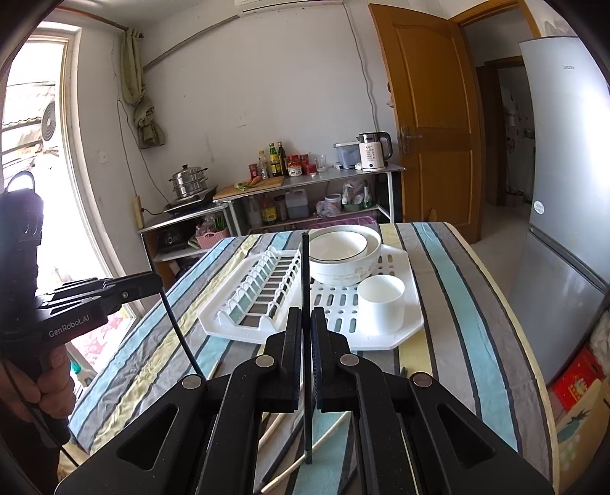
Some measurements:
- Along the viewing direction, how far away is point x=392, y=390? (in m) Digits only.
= 0.065
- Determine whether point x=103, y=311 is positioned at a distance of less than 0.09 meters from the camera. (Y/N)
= N
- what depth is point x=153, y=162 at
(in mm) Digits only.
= 1641
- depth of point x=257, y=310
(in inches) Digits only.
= 16.1
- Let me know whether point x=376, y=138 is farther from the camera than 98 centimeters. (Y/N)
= Y
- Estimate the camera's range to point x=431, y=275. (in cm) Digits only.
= 40.4
